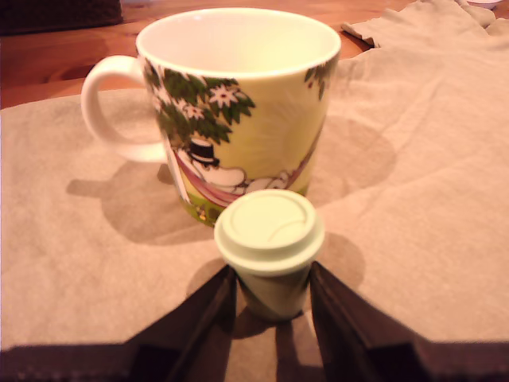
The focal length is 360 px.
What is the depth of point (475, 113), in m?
0.260
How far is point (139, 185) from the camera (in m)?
0.193
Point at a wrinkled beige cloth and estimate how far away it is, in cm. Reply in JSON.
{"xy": [414, 200], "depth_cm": 18.8}
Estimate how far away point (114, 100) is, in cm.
23.6
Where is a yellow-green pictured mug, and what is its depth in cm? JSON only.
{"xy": [238, 104], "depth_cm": 12.1}
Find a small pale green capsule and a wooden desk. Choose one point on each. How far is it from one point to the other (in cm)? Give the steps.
Small pale green capsule: at (270, 247), depth: about 10.3 cm
Wooden desk: at (64, 64), depth: about 32.2 cm
Gap across the image: about 22.0 cm
Depth gap = 32.2 - 10.3 = 21.9 cm
Distance = sqrt(gap across the image^2 + depth gap^2) = sqrt(22.0^2 + 21.9^2) = 31.0 cm
